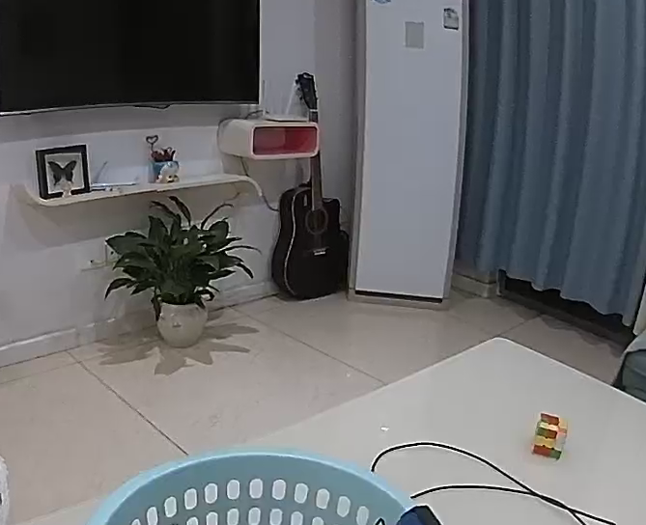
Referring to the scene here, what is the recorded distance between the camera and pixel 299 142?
2.49 metres

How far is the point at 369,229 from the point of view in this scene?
2707 mm

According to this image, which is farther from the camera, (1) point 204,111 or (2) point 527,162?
(2) point 527,162

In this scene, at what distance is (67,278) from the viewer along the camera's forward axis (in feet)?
6.57

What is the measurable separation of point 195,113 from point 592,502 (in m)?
1.94

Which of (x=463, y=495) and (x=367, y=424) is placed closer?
(x=463, y=495)

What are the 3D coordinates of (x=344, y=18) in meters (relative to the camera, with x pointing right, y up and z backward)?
(0.150, 1.176, -2.719)

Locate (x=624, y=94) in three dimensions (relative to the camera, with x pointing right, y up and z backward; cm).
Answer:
(132.7, 75.8, -227.4)

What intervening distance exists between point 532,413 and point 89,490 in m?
1.06

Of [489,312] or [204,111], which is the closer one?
[204,111]

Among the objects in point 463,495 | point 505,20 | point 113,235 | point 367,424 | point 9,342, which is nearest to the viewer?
point 463,495

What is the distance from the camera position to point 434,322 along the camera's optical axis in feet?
8.50

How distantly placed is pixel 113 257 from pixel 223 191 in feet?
1.79

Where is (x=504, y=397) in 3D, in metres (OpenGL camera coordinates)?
(0.381, -0.258, -1.164)

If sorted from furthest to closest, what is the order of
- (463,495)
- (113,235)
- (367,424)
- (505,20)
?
(505,20) > (113,235) > (367,424) > (463,495)

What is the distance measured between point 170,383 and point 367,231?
121.6cm

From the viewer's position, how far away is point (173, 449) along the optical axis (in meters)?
1.53

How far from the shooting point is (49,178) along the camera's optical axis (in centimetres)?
187.1

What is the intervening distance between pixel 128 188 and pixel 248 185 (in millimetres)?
606

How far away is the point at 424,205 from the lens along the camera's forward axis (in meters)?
2.65

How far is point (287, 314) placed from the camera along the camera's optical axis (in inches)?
100.28

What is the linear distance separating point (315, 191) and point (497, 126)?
3.043 ft

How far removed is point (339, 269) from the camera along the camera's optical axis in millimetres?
2833
